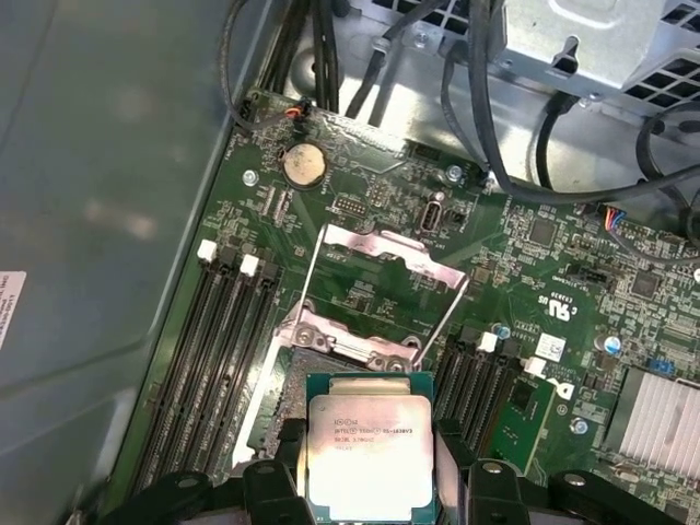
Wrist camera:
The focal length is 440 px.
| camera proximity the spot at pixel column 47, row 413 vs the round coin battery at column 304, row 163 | spot at pixel column 47, row 413 |
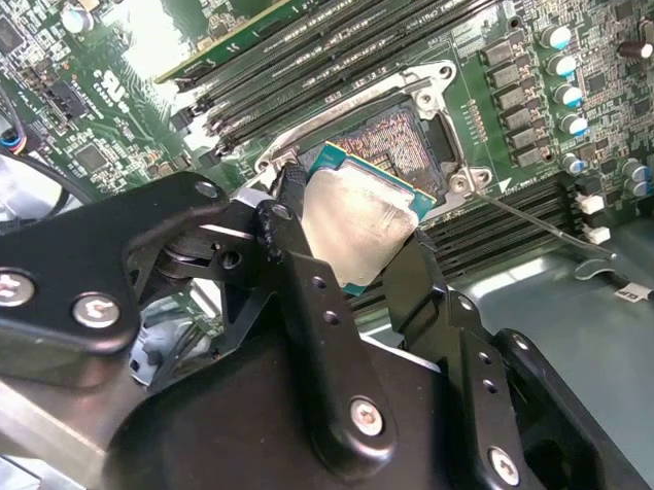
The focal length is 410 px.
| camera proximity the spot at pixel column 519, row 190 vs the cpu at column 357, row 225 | cpu at column 357, row 225 |
